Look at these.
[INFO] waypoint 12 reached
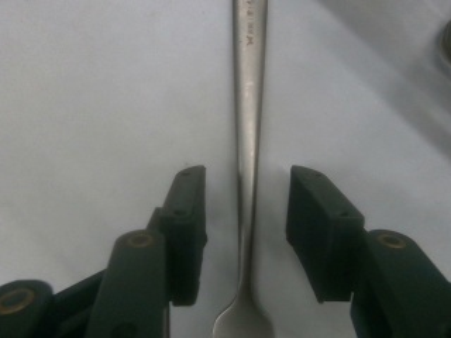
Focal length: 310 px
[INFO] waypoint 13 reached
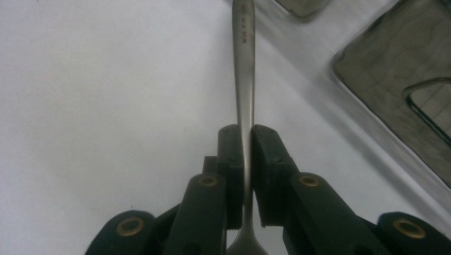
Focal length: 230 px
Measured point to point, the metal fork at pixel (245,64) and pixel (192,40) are 7.6 cm apart.
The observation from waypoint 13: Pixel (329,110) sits 14.7 cm from the camera.
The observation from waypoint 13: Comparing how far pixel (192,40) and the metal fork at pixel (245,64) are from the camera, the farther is pixel (192,40).
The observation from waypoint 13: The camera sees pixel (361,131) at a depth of 14.6 cm.
